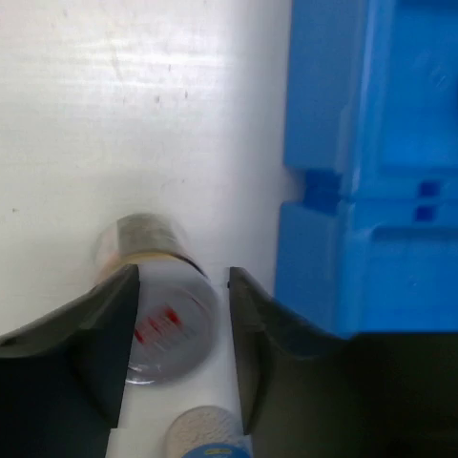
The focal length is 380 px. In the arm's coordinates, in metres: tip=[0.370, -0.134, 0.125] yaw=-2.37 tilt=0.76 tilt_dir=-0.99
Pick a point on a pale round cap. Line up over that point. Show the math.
Pale round cap: pixel (201, 429)
Where the gripper would land: (178, 266)
Error right in the picture ≈ 0.026 m
Error up in the picture ≈ -0.137 m
Picture right, in the arm's axes = (cos(yaw), sin(yaw)) = (cos(-2.37), sin(-2.37)) = (-0.717, -0.697)
Picture up, in the arm's axes = (-sin(yaw), cos(yaw)) = (0.697, -0.717)
Move = error right × picture right + error up × picture up = 0.026 × (-0.717, -0.697) + (-0.137) × (0.697, -0.717) = (-0.114, 0.080) m
Goal = tip + move = (0.370, -0.134) + (-0.114, 0.080) = (0.256, -0.054) m
Length of the move = √((-0.114)² + 0.080²) = 0.139 m
Already lined up (within 0.02 m)? 0.139 ≥ 0.02, so no
